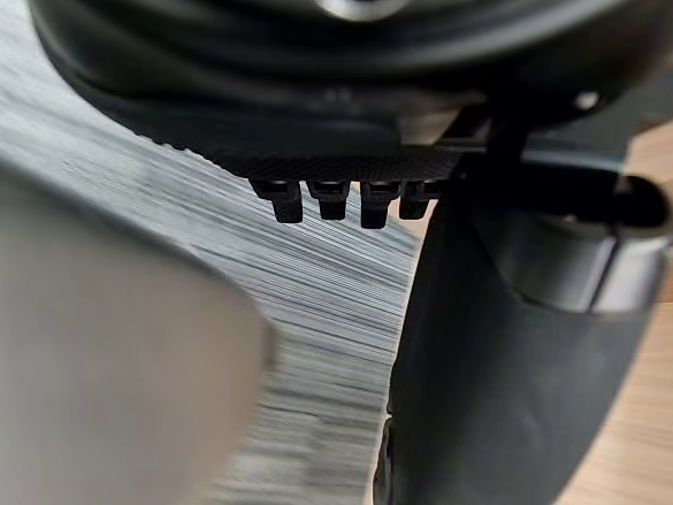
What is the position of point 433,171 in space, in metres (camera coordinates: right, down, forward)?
(0.018, -0.015, 0.065)

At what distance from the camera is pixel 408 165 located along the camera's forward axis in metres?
0.06

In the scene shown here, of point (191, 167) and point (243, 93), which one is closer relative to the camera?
point (243, 93)

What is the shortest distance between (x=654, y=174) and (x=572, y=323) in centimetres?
38.4

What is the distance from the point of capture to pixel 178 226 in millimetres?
462

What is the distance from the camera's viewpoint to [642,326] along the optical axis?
41 millimetres

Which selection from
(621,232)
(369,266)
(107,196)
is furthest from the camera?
(369,266)

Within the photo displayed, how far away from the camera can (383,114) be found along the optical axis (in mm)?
48

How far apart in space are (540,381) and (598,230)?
0.067 ft

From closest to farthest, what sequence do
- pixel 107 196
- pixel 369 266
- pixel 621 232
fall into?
pixel 621 232, pixel 107 196, pixel 369 266

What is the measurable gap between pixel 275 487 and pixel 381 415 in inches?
7.71

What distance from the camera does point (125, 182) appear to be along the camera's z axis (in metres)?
0.44

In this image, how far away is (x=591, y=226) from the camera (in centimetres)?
3.8

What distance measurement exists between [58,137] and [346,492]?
609 millimetres

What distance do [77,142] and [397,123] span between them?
19.70 inches

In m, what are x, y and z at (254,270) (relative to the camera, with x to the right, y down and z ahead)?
(-0.118, 0.027, 0.499)

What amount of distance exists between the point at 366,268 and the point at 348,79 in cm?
55.8

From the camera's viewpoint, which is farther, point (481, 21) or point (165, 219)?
point (165, 219)

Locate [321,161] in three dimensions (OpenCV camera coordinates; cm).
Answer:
(-0.3, -1.8, 7.0)

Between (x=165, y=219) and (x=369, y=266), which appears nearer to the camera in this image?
(x=165, y=219)

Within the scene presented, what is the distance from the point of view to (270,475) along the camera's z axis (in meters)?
0.45

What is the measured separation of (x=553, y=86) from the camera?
1.66 inches

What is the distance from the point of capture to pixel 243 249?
1.628ft
